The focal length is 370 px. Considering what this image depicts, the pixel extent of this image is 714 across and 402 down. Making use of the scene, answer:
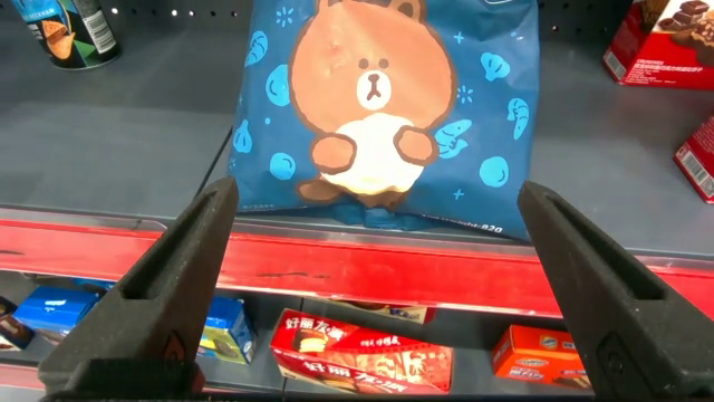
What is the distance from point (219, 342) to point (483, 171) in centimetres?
48.4

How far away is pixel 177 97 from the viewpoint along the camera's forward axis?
34.2 centimetres

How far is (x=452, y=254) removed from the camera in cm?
22.7

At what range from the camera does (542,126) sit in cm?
30.8

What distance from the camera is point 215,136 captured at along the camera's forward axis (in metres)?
0.305

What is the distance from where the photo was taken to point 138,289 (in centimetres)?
7.8

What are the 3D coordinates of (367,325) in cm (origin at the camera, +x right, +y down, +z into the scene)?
(2.0, 21.2, 61.6)

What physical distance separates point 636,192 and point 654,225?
29 millimetres

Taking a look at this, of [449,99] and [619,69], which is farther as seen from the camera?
[619,69]

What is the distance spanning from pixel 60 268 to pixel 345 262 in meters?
0.212

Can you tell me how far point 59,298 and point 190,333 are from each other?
58.4 cm

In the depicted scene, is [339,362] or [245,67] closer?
[245,67]

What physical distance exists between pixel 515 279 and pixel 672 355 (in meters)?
0.174

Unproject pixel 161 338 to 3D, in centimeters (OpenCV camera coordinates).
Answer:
(-3.8, 2.7, 7.2)

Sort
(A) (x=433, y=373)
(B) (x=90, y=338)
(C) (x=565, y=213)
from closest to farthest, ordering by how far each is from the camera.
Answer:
(B) (x=90, y=338)
(C) (x=565, y=213)
(A) (x=433, y=373)

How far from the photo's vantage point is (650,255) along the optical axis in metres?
0.223

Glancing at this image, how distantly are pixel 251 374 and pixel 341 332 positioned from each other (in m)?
0.183

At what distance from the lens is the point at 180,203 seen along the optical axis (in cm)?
25.5

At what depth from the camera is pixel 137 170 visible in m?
0.278

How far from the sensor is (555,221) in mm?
97

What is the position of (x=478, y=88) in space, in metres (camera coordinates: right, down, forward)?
(0.066, -0.060, 0.196)

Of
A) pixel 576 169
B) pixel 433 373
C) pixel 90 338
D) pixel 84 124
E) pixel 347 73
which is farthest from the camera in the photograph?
pixel 433 373

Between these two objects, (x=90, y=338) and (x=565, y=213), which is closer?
(x=90, y=338)
